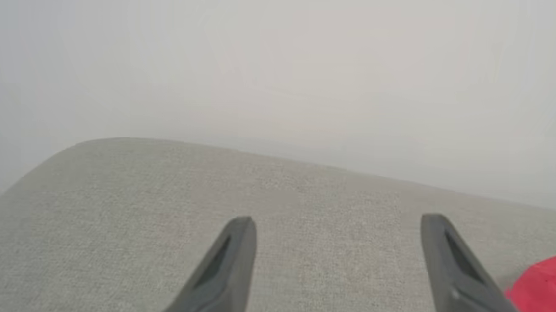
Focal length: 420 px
Prompt: Is the surface at (497, 113) or the surface at (287, 214) the nearer one?
A: the surface at (287, 214)
B: the surface at (497, 113)
Response: A

Prompt: Is the surface at (328, 90) or the surface at (129, 260) the nearer one?
A: the surface at (328, 90)
B: the surface at (129, 260)
Response: B

Prompt: Is the surface at (473, 39) or the surface at (37, 92) the nearer one?
A: the surface at (473, 39)
B: the surface at (37, 92)
Response: A

Prompt: What's the distance between the surface at (469, 131) and the surface at (497, 113)?
A: 23 mm
B: 99 mm
C: 11 mm
D: 48 mm
Response: D

Prompt: Give me the range from the camera to the surface at (469, 131).
A: 404 mm
B: 596 mm
Response: B

Prompt: If you measured straight from the surface at (37, 92) to the surface at (287, 214) with a ruler, what would you get?
A: 904 mm
B: 430 mm
C: 1311 mm
D: 623 mm
Response: B

